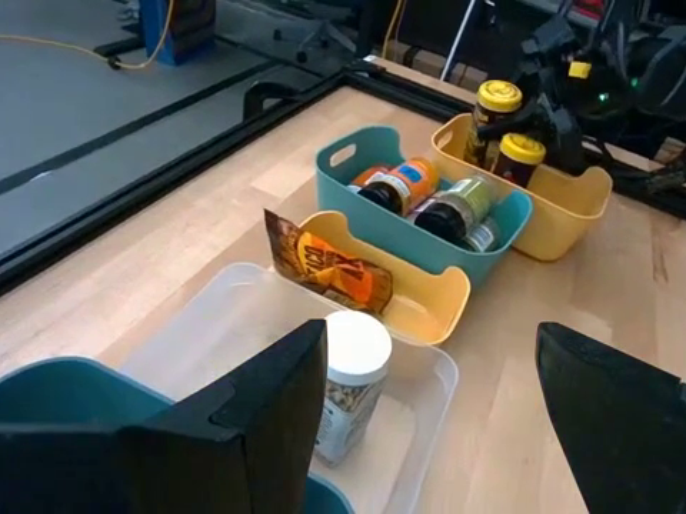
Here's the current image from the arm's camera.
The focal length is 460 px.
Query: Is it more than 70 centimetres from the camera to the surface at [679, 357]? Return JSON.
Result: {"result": false}
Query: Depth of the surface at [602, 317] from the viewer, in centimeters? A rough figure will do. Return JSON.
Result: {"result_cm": 47}
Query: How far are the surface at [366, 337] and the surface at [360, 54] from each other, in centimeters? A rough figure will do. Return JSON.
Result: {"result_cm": 237}
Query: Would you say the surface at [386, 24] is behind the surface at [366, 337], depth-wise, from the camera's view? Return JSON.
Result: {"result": true}
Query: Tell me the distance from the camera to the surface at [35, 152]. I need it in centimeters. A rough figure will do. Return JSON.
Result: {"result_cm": 194}
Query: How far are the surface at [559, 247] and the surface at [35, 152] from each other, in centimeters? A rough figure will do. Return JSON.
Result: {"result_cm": 209}
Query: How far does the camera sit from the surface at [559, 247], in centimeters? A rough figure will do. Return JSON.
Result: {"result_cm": 51}
